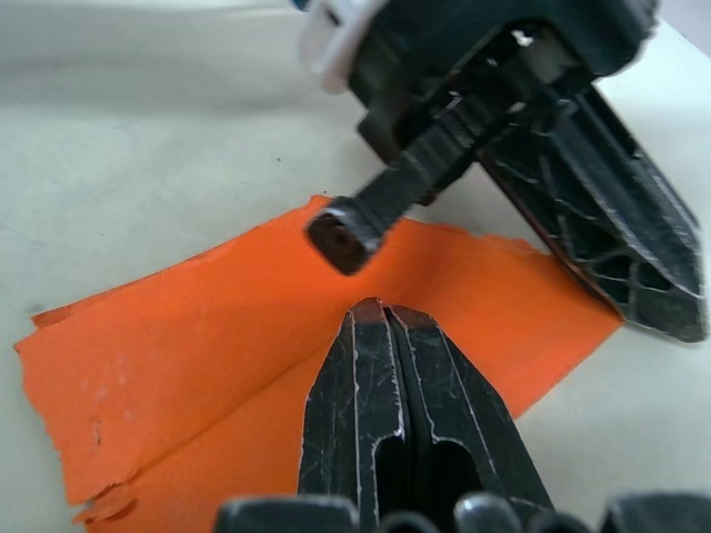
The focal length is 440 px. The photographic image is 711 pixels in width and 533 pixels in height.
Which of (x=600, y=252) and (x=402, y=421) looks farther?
(x=600, y=252)

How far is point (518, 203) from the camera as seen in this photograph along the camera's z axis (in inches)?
3.99

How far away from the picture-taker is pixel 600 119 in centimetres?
9.1

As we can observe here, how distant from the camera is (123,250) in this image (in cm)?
9.6

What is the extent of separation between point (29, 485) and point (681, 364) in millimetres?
138

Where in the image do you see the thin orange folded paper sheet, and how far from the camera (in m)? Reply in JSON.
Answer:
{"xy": [223, 345], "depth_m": 0.096}

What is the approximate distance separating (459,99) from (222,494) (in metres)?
0.089

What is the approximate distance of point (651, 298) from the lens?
0.101 m

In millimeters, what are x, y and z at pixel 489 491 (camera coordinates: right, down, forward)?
(16, 28, 53)

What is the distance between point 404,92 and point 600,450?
0.085 m

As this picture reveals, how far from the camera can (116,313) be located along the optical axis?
0.094 m

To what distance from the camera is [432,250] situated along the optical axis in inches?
4.49

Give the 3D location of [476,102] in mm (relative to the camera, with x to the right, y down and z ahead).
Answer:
(24, -32, 86)

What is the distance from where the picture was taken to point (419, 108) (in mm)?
86

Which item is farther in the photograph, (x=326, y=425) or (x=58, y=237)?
(x=58, y=237)

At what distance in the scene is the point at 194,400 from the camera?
90 millimetres

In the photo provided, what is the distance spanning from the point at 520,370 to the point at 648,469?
0.032 m
